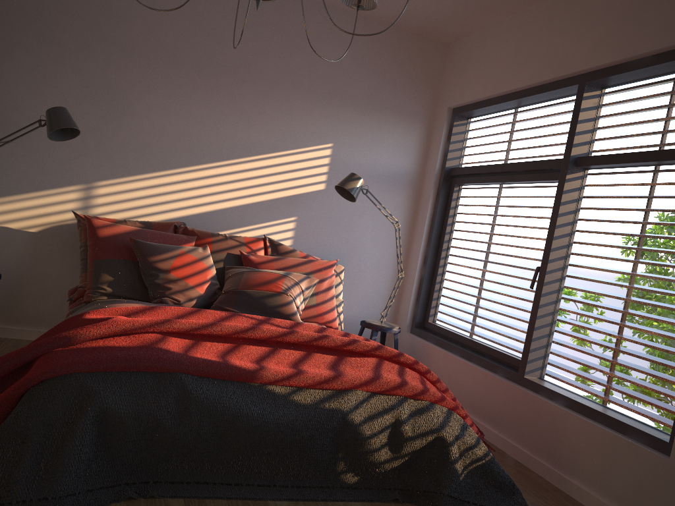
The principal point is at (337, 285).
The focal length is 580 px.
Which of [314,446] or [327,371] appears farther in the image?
[327,371]

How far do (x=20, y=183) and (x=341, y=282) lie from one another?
7.98ft

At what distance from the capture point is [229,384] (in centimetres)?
247

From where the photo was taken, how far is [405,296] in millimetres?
5141

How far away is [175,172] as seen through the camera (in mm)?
4407

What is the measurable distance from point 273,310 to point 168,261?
29.5 inches

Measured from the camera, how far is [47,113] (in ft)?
11.6

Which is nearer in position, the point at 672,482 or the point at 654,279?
the point at 672,482

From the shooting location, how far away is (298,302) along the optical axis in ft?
12.6

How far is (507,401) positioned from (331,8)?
328cm

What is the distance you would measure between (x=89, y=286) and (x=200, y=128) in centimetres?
152

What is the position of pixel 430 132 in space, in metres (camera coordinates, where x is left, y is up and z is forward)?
(-0.81, 1.33, 5.08)

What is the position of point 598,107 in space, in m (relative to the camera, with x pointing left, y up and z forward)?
(-1.58, 1.08, 3.54)

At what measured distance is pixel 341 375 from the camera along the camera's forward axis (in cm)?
270

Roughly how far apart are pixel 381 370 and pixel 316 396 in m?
0.41

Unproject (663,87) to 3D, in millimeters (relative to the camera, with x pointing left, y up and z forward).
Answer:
(-1740, 1056, 3115)

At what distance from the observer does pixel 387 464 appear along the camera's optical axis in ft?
8.66

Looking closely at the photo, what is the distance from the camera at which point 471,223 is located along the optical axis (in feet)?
15.2

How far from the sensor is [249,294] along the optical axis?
369 centimetres

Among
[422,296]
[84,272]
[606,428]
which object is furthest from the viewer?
[422,296]

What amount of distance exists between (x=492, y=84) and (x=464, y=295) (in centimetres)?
160

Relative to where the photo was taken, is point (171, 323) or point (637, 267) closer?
point (171, 323)

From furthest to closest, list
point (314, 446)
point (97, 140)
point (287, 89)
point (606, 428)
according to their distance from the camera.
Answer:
point (287, 89) > point (97, 140) > point (606, 428) > point (314, 446)
